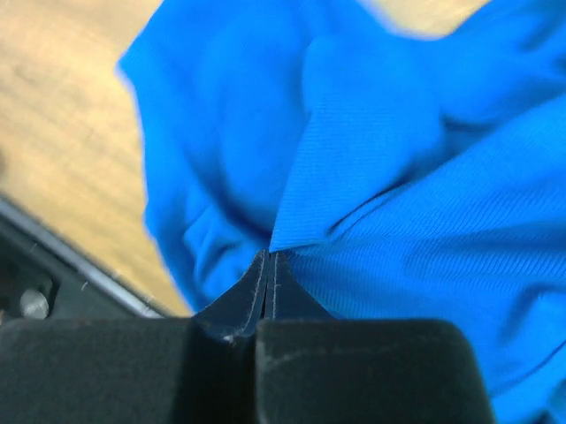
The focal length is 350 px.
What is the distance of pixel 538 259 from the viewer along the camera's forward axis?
14.3 centimetres

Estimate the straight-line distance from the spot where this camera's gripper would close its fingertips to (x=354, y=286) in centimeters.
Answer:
4.1

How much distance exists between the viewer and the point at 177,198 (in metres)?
0.208

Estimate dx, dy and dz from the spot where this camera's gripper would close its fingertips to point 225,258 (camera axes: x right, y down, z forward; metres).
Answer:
(-0.029, 0.007, 0.059)

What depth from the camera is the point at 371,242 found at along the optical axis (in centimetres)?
15.2

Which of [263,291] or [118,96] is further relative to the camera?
[118,96]

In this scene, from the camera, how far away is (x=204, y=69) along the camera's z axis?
0.187 m

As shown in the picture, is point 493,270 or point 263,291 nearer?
point 263,291

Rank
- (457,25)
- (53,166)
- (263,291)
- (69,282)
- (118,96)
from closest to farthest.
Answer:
(263,291) < (457,25) < (118,96) < (53,166) < (69,282)

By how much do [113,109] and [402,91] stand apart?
0.658 feet

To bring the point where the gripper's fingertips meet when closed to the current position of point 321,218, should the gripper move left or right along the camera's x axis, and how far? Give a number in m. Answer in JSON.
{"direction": "right", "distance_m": 0.021}

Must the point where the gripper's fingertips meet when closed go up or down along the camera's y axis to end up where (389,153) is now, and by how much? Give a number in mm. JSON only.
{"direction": "up", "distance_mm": 45}

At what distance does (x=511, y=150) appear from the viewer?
0.442ft

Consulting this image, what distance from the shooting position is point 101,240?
28.0 centimetres

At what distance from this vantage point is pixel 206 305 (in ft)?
0.717

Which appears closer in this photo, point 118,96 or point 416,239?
point 416,239

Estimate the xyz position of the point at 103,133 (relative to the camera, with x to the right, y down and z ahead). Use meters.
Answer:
(-0.135, -0.059, 0.255)

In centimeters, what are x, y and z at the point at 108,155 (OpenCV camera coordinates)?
(-13.2, -4.3, 25.8)

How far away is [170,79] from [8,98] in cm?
18.3

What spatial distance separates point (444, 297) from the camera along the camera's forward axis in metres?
0.158

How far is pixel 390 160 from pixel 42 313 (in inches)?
13.26

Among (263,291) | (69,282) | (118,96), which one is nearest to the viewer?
(263,291)

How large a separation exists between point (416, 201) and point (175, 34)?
149mm

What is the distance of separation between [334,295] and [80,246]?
0.770ft

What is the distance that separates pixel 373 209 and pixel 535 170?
6.4 cm

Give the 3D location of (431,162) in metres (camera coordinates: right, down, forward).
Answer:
(0.066, -0.023, 0.156)

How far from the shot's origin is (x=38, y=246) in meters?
0.302
